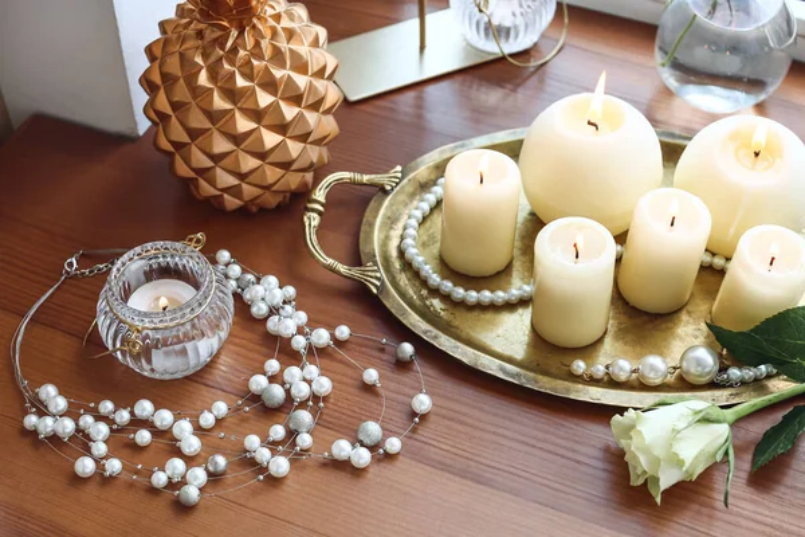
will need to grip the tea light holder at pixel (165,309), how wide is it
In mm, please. about 81 millimetres
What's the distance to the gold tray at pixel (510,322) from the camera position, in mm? about 958 millimetres
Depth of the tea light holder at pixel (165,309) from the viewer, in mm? about 933 millimetres
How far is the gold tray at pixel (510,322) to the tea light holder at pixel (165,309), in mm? about 219 millimetres
